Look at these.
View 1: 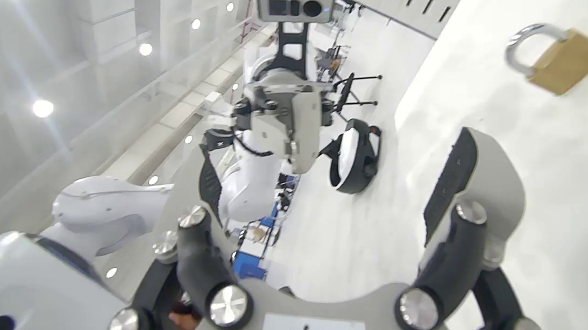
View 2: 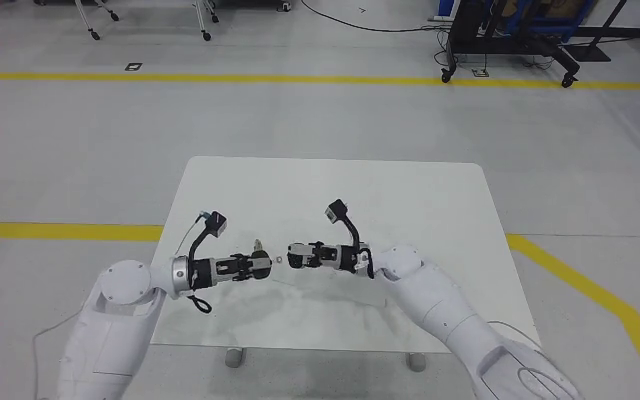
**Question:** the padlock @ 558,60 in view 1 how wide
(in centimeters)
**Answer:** ~4.2 centimetres

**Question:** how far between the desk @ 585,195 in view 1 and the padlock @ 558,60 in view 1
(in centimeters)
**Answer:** ~9.3 centimetres

